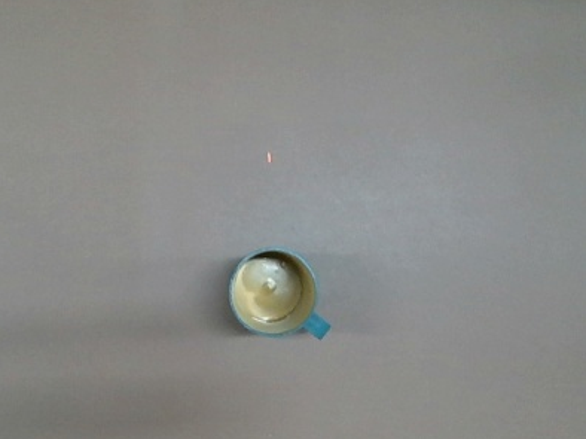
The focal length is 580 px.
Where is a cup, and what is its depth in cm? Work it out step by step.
Position in the image: (272, 284)
Edge pixels: (229, 289), (317, 294)
Size in the image = √((317 - 229)² + (294 - 289)²) = 88 px
Real size ≈ 9.2 cm
Distance from the camera = focal length · real size / size in the image = 580 · 9.2 / 88 = 60.6 cm
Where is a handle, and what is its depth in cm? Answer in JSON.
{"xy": [316, 325], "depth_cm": 59.2}
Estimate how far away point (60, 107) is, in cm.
60.9
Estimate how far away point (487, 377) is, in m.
0.62
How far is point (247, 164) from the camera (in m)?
0.61
